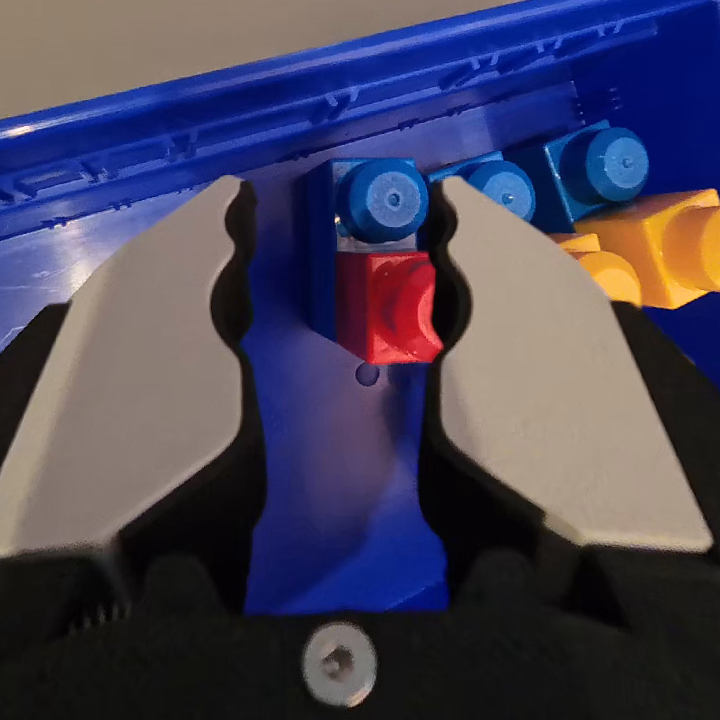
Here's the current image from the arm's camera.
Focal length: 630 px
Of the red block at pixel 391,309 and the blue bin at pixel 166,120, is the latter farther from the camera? No
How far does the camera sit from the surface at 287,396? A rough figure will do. About 26 centimetres.
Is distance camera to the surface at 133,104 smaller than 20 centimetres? Yes
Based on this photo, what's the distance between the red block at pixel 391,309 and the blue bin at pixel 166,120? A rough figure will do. Straight line: 8 centimetres.
